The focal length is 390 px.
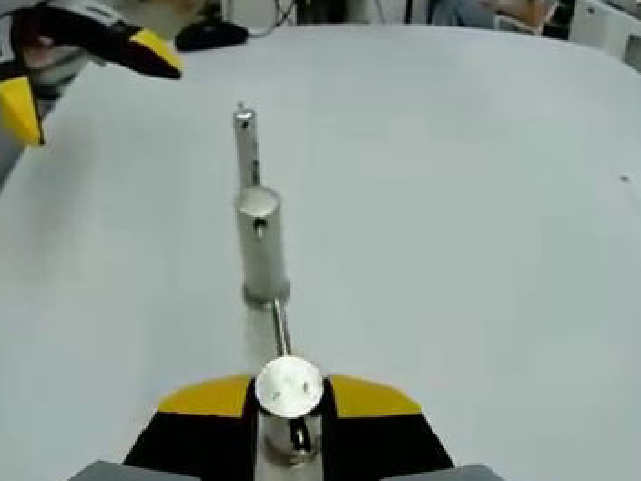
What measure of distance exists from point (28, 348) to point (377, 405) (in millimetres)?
184

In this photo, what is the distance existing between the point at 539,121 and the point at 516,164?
4.70 inches

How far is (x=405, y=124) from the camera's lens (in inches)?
13.22

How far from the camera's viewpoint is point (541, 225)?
24.7 centimetres

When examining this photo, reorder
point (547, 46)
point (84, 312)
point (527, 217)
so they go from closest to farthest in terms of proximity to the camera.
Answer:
point (84, 312), point (527, 217), point (547, 46)

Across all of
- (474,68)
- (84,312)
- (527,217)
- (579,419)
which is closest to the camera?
(579,419)

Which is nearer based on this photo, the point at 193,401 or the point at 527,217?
the point at 193,401

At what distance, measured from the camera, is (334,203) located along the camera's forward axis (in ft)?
0.835

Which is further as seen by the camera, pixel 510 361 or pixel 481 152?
pixel 481 152

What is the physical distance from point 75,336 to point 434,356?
0.605ft

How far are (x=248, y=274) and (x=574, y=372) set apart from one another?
183 mm

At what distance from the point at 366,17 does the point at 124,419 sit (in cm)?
219.1

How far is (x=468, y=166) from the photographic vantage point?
29.3 cm

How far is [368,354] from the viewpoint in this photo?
179 millimetres

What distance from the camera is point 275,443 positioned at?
0.144 meters

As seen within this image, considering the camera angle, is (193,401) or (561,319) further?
(561,319)

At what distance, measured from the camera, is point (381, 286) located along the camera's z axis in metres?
0.208

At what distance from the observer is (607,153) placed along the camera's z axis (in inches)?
13.00

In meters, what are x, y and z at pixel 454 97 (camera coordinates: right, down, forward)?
(0.151, -0.153, 0.387)

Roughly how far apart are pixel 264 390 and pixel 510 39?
78.5cm

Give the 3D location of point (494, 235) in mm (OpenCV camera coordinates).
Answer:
(115, -1, 238)

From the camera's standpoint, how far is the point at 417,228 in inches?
9.47

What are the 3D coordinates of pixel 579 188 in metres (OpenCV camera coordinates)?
(0.229, -0.039, 0.282)
